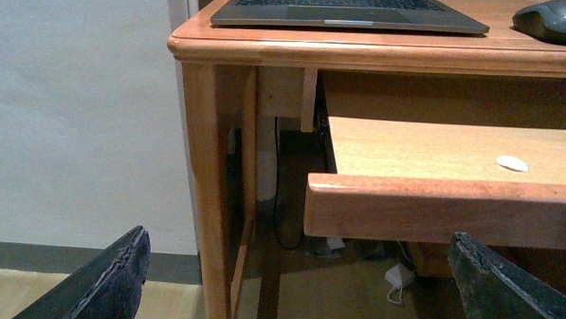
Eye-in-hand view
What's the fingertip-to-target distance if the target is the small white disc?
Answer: ~31 cm.
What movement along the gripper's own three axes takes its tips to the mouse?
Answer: 28 cm to the right, 1 cm up and 34 cm forward.
